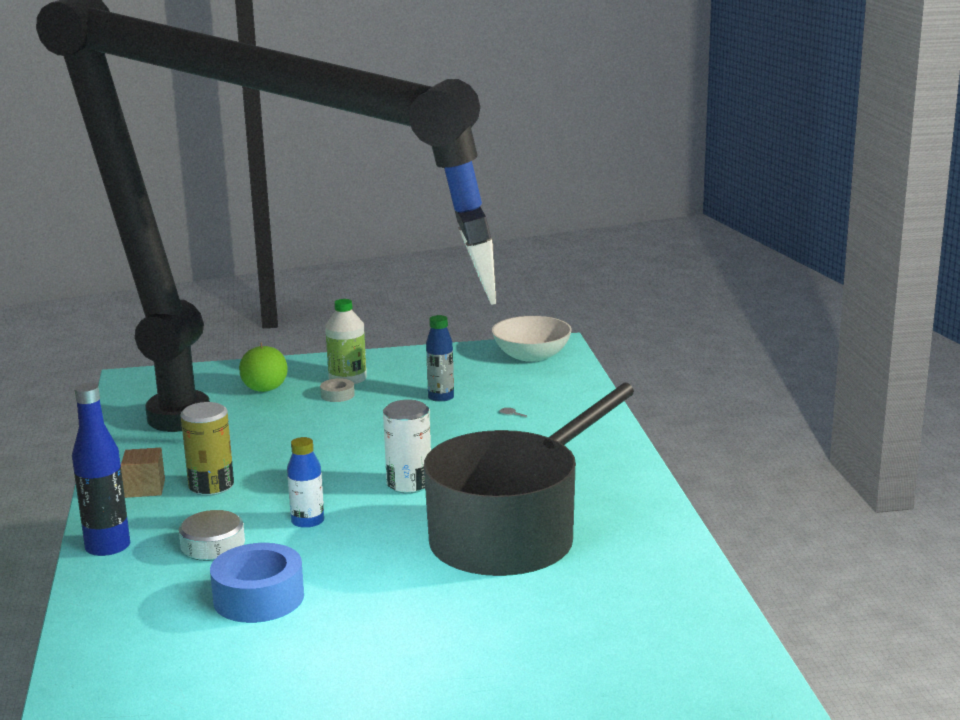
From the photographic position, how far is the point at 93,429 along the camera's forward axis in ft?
6.00

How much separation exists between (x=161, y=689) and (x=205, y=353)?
9.589ft

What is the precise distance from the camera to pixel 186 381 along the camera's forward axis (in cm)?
224.3

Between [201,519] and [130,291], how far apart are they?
3.28 m

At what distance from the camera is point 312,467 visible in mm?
1916

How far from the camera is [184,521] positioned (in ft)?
6.21

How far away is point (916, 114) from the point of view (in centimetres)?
302.2

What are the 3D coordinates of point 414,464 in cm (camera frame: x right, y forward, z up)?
(-9.3, 201.0, -14.9)

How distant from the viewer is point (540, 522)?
1.80 m

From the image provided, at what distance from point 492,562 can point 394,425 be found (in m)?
0.28

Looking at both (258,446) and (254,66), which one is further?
(258,446)

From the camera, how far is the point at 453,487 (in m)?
1.95

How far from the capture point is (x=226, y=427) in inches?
79.48

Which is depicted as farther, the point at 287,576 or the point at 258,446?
the point at 258,446

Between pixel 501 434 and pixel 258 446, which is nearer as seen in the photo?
pixel 501 434

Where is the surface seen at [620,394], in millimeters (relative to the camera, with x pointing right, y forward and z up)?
(199, 2001, -49)

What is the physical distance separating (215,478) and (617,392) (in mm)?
587
